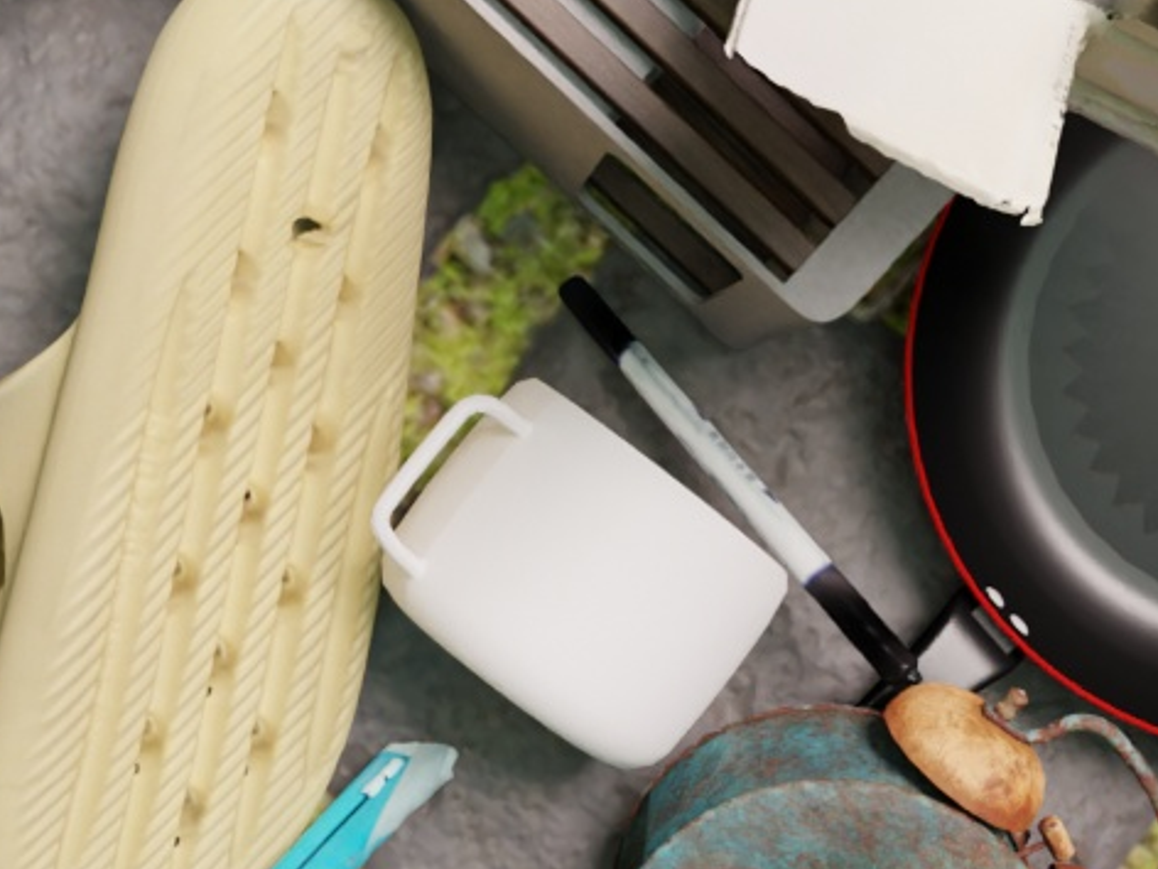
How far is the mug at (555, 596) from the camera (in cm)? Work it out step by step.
Opposite edges: (414, 450), (724, 688)
True span ≈ 10.2 cm
Span in the image = sqrt((724 - 414)^2 + (688 - 450)^2) = 391 px
Focal length ≈ 2250 px
Depth = focal length * true span / span in the image = 2250 * 10.2 / 391 = 58.7 cm
